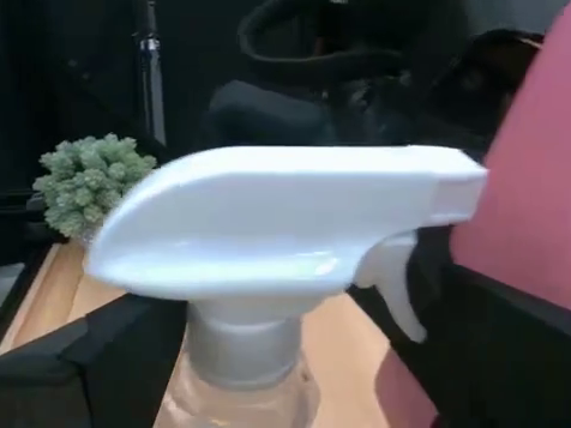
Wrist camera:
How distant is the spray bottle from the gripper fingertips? 3.6 cm
